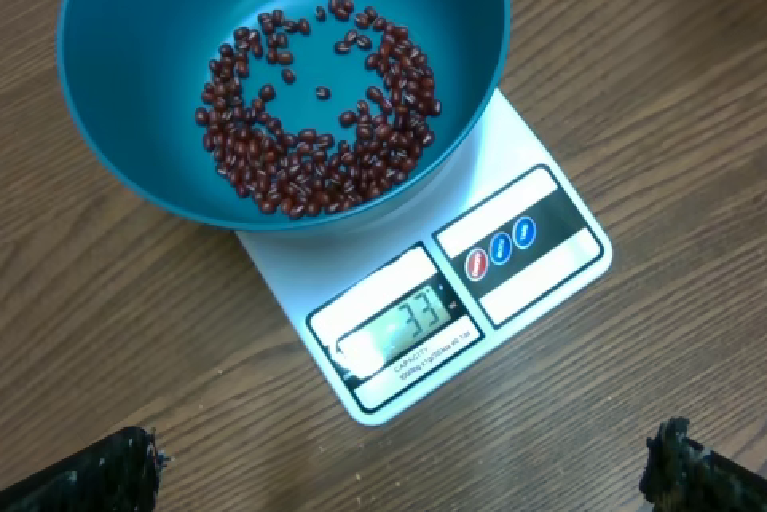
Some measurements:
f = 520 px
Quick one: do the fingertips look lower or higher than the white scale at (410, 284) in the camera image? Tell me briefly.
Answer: In the camera image, the fingertips appear lower than the white scale at (410, 284).
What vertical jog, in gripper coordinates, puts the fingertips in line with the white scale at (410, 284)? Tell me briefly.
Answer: Move 4.2 centimetres down.
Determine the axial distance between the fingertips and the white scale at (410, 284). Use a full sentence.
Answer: Measured along the approach axis, the fingertips are short of the white scale at (410, 284) by 15.2 centimetres.
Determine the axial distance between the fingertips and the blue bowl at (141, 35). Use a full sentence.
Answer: Measured along the approach axis, the fingertips are short of the blue bowl at (141, 35) by 17.4 centimetres.
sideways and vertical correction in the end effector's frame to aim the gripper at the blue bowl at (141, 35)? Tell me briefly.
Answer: It's 11.6 centimetres left and 6.8 centimetres up.
